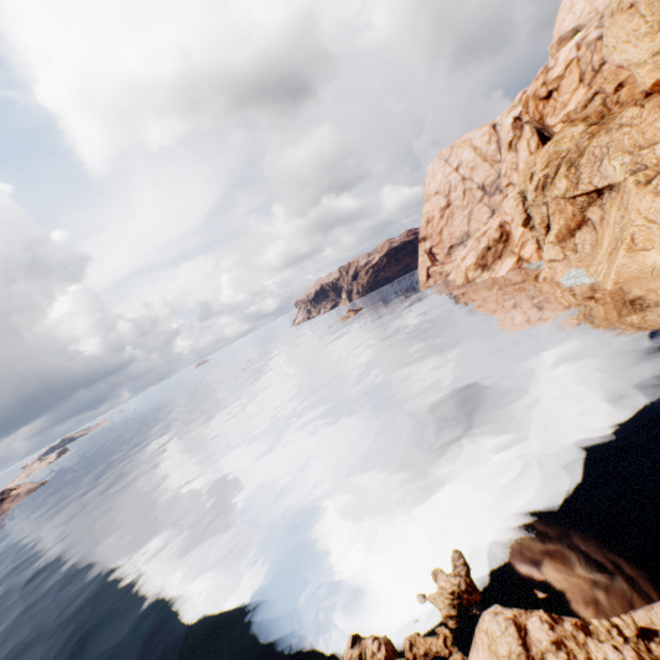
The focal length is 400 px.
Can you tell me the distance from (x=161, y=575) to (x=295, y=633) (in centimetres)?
1625

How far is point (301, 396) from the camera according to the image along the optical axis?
189ft

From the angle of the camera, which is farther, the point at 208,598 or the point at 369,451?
the point at 369,451

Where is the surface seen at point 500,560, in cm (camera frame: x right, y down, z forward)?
(684, 923, 1565)

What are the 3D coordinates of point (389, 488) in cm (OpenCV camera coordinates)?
(369, 985, 2435)

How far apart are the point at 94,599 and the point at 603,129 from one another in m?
68.1

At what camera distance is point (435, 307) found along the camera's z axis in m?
68.4

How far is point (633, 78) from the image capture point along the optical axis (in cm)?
4651

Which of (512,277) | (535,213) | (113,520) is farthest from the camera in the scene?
(512,277)

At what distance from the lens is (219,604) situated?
2206 centimetres

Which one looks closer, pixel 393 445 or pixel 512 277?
pixel 393 445

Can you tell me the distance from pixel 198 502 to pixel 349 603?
2590cm

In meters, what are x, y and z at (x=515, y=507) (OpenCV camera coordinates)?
(8.46, 8.08, 17.84)

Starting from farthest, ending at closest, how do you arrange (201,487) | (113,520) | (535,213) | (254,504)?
(535,213) → (113,520) → (201,487) → (254,504)

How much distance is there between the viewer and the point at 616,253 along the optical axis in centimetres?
3755

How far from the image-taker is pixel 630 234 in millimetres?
36537

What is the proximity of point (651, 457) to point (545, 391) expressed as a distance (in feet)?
30.1

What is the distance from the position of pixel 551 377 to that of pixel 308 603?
2062cm

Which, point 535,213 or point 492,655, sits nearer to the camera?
point 492,655

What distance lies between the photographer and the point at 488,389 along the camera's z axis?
29959 mm

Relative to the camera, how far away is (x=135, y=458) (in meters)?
79.4

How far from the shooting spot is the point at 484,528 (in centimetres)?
1760

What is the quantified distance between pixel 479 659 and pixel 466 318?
44307 millimetres
